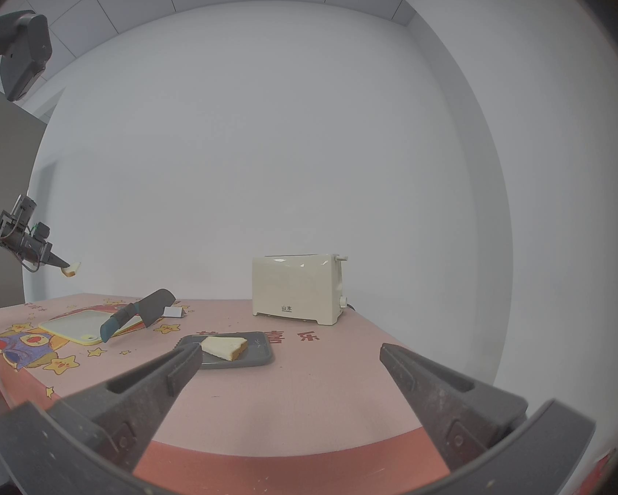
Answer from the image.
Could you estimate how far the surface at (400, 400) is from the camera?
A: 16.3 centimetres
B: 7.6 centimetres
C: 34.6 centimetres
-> A
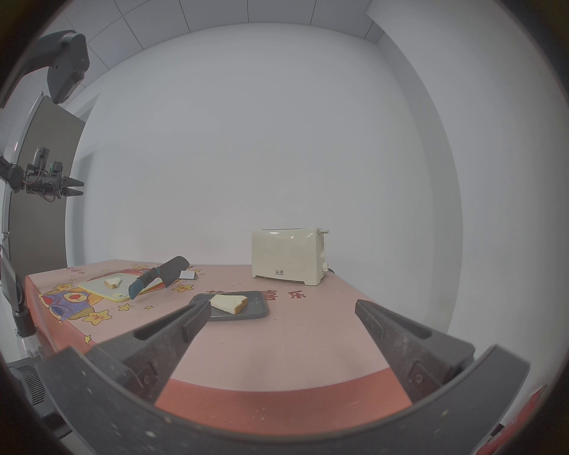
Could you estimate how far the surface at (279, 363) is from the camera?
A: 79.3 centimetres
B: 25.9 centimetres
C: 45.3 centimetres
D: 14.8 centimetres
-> D
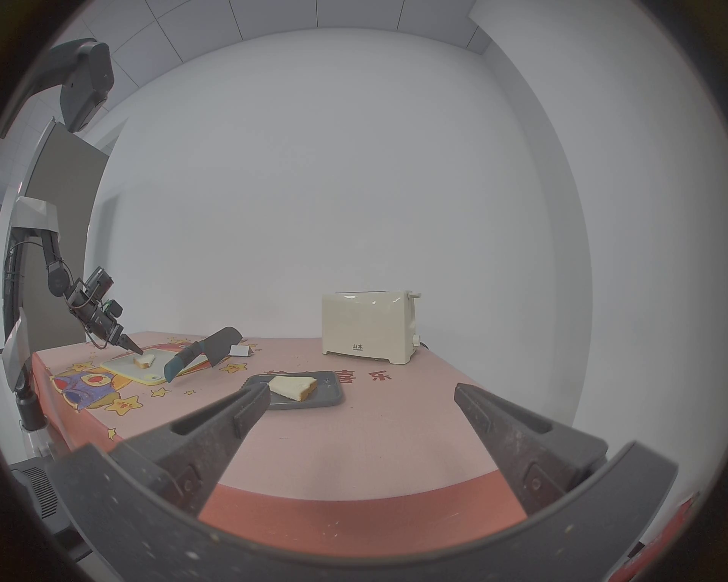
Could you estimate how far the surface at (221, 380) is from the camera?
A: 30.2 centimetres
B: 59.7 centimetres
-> A
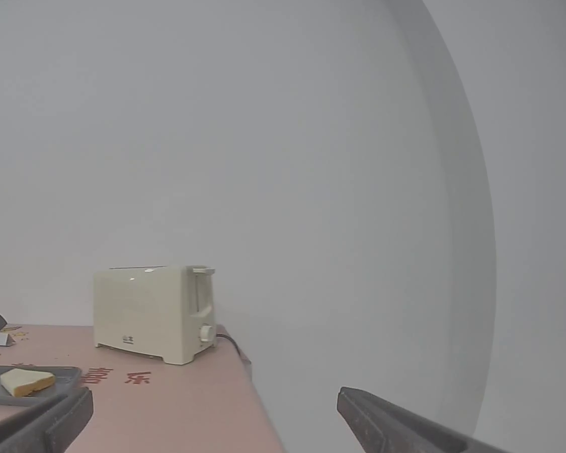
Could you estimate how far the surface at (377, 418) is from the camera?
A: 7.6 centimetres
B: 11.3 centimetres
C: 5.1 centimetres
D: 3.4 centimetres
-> A
